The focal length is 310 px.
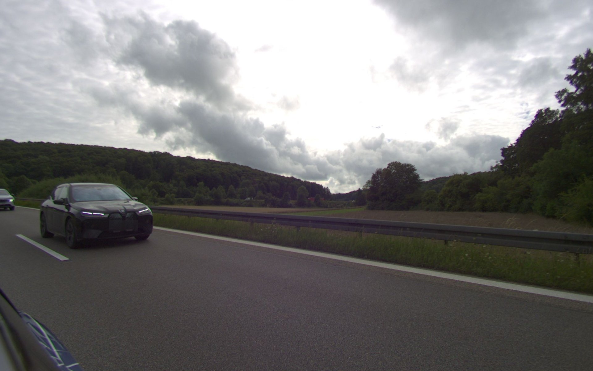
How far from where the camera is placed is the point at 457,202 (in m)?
75.2

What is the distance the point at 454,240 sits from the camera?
238 inches

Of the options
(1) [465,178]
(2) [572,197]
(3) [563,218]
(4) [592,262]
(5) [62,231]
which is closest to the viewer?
(4) [592,262]

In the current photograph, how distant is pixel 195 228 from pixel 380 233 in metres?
6.90

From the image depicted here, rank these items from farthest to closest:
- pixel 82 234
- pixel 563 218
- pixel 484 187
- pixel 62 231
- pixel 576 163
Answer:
pixel 484 187 → pixel 576 163 → pixel 563 218 → pixel 82 234 → pixel 62 231

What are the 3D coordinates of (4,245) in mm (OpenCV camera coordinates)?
(-7889, 1643, 8468)

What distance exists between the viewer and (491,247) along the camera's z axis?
575 centimetres

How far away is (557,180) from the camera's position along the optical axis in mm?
37990

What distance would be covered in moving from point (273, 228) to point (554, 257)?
21.8 ft

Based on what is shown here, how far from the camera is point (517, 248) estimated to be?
5.63m

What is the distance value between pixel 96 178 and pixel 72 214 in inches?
895

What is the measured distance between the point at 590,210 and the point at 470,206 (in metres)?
34.3

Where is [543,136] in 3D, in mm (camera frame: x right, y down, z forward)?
(46828, -8671, 57310)

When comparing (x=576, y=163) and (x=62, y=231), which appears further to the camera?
(x=576, y=163)

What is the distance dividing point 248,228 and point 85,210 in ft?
16.9

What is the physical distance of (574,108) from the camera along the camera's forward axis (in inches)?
1865

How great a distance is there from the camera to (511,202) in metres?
53.8

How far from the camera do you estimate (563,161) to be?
3718cm

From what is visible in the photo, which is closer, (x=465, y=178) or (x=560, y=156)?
(x=560, y=156)

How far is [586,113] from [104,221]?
5902 cm

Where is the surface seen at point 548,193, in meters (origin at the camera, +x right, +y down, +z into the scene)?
(34.42, 1.19, 41.24)

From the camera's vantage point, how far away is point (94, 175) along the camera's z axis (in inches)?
1158

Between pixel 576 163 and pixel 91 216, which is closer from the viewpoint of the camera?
pixel 91 216
